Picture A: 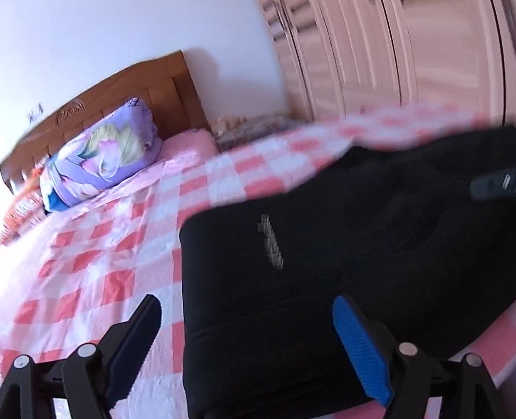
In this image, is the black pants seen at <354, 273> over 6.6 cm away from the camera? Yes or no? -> Yes
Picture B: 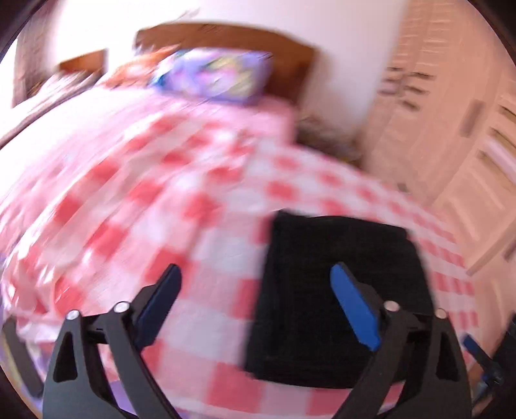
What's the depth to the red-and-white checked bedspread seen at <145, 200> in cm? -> 28.4
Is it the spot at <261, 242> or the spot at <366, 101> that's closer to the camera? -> spot at <261, 242>
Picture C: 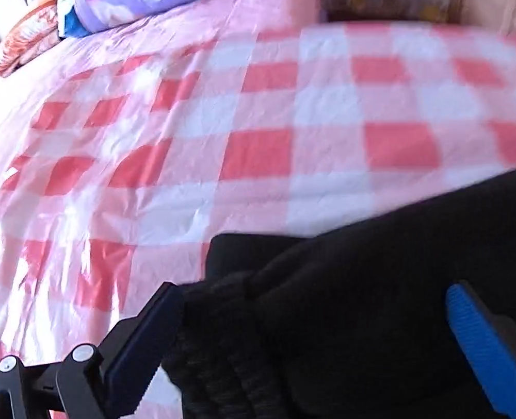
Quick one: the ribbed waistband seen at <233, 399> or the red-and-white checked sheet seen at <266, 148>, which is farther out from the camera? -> red-and-white checked sheet
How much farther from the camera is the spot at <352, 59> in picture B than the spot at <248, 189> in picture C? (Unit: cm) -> 91.0
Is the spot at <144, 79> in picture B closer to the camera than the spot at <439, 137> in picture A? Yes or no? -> No
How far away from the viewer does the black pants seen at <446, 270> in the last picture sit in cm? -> 10.8
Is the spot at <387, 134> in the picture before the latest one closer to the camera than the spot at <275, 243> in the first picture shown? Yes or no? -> No
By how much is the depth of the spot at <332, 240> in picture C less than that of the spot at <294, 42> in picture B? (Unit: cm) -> 99.2
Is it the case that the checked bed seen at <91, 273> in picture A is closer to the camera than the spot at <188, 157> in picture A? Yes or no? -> Yes
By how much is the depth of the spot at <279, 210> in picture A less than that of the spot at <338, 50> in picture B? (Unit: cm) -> 87.9
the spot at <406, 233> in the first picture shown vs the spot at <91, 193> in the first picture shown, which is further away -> spot at <91, 193> in the first picture shown
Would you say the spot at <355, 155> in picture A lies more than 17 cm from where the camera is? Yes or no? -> Yes
